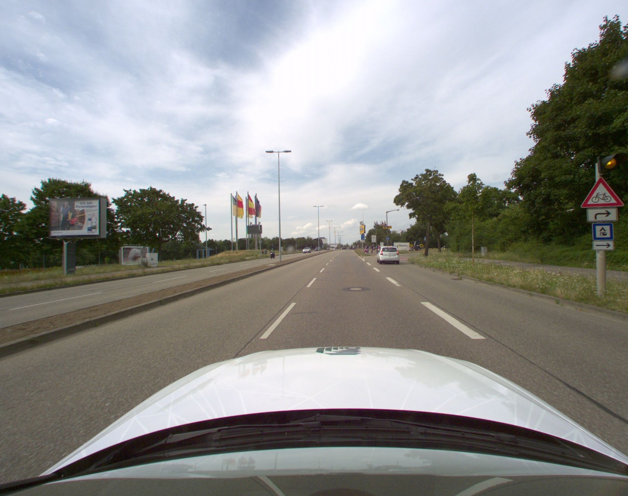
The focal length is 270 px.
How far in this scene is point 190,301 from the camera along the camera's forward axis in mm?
8276

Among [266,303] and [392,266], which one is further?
[392,266]

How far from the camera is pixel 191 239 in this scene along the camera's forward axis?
51.0 meters

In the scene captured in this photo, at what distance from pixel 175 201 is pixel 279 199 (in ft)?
104

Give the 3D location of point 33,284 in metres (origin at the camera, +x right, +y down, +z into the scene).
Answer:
(-15.55, 2.02, 16.45)

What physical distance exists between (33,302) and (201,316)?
844 cm

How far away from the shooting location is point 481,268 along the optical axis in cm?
1153

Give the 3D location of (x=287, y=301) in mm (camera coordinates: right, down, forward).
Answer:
(-719, 1499, 7846)

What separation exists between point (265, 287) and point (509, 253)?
18.8 meters

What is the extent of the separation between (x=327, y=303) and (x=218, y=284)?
5.61 meters

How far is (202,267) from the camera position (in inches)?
1105

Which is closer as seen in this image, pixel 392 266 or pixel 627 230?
pixel 627 230

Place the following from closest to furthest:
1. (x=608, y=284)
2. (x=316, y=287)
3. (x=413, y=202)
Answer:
(x=608, y=284)
(x=316, y=287)
(x=413, y=202)

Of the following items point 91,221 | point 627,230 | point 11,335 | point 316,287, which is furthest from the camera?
point 91,221

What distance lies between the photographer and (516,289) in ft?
27.0

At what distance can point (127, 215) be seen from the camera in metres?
43.8

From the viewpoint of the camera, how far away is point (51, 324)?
542 centimetres

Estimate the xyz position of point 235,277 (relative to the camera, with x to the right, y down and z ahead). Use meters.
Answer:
(-3.78, 1.41, 13.64)

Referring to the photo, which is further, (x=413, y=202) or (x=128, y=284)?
(x=413, y=202)

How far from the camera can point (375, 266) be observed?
2062cm

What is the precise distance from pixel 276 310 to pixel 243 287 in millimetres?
4562

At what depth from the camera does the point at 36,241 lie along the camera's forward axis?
39590 mm

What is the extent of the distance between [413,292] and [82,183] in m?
55.1
